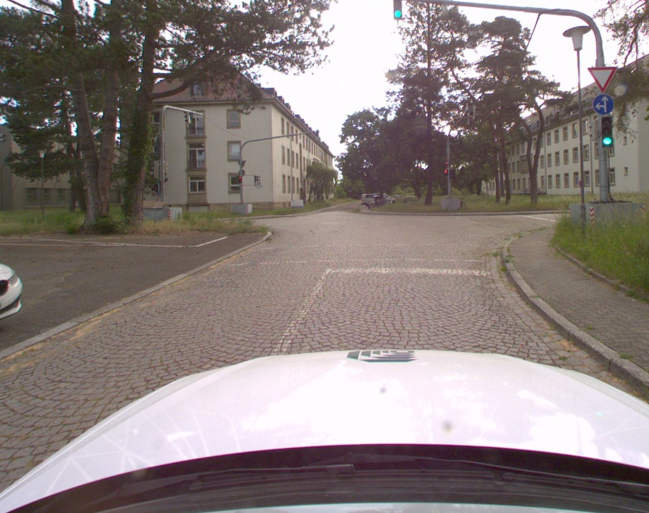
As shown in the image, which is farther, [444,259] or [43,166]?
[43,166]

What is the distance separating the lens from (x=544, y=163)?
6500 cm

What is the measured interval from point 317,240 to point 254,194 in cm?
3273

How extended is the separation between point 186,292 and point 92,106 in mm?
18087

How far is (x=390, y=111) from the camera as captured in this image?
39098 mm

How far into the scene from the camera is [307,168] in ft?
208

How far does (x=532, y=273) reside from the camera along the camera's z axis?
707cm

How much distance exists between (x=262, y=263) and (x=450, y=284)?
4733mm

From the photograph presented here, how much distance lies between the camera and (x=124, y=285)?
8230mm

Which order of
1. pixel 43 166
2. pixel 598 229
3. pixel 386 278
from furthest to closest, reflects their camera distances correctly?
pixel 43 166 → pixel 598 229 → pixel 386 278

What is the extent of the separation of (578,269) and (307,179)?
59535 mm

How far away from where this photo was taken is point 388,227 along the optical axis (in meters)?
18.6

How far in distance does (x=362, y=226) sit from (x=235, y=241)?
6882 millimetres

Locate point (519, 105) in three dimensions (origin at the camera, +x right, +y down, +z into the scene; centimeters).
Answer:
(1450, -1093, 2789)

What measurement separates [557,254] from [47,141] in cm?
4187

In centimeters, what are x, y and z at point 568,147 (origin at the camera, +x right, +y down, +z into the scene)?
(3637, -1559, 5575)

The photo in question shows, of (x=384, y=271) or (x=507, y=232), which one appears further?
(x=507, y=232)

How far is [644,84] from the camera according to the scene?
1263cm

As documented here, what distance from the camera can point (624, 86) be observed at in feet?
40.1

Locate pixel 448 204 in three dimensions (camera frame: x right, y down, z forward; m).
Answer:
(10.09, -4.02, 32.04)

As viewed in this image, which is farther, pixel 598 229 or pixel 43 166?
pixel 43 166

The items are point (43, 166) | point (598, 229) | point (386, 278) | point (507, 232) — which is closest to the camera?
point (386, 278)

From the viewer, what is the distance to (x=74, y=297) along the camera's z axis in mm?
7284
